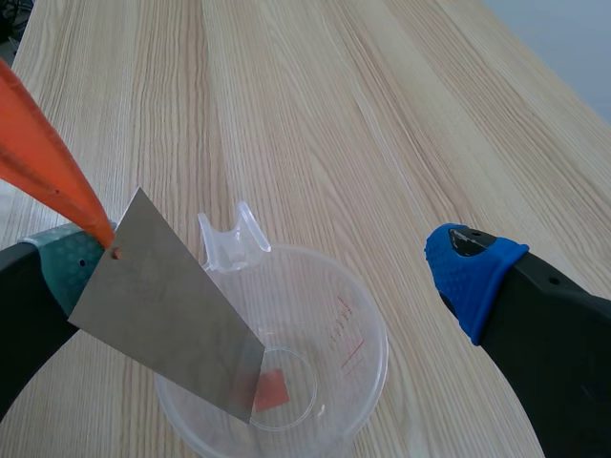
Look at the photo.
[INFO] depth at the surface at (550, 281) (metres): 0.079
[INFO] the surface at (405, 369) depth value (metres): 0.232
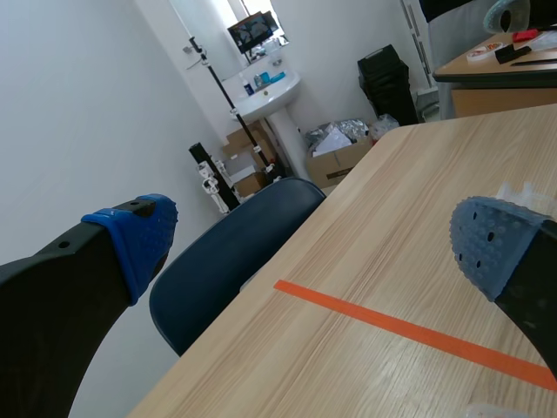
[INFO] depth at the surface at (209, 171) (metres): 1.995
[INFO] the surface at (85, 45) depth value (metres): 1.554
